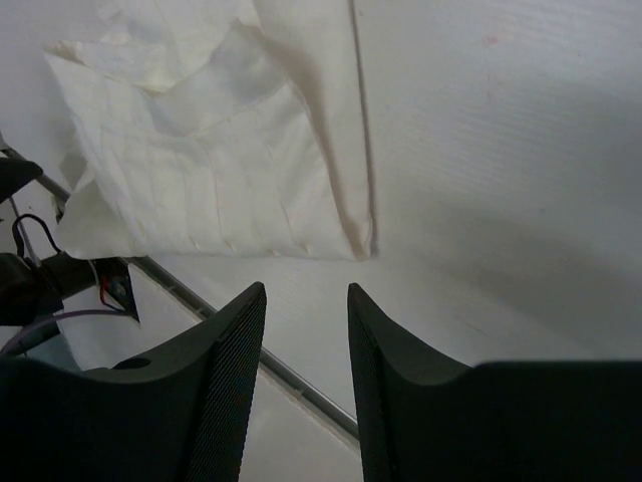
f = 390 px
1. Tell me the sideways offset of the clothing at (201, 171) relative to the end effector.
Left by 8.2 cm.
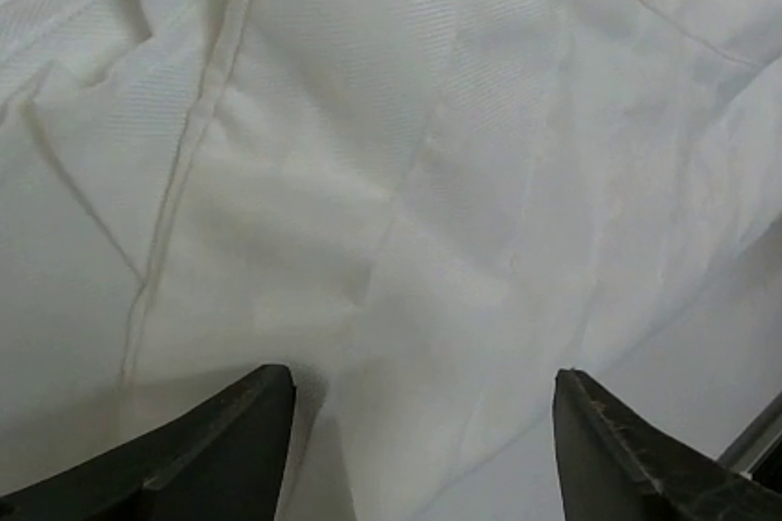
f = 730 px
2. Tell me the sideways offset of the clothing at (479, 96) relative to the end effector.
Right by 1.3 cm.
